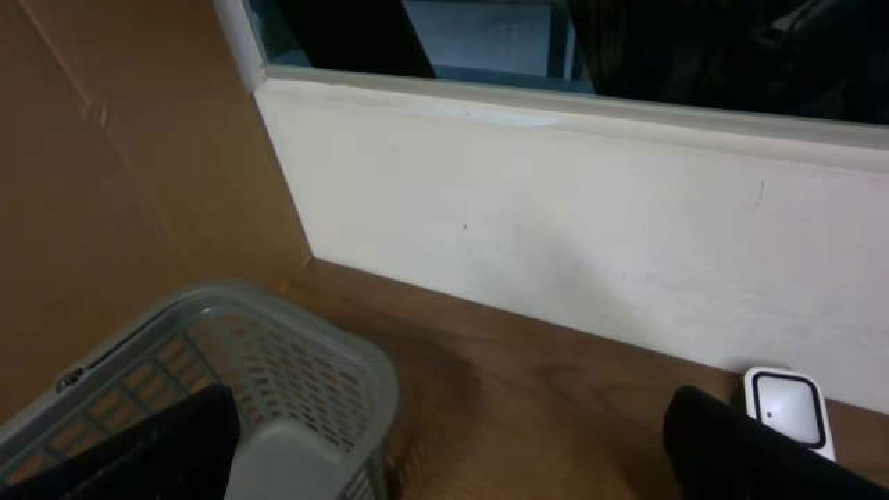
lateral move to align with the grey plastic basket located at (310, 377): left by 15.4 cm
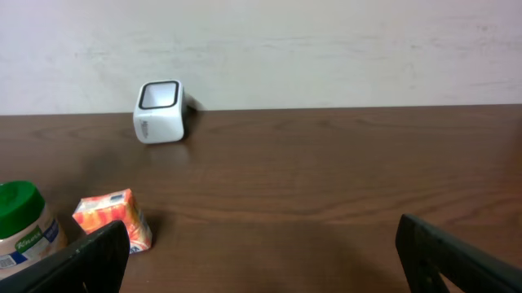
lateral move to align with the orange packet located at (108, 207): left by 14.7 cm
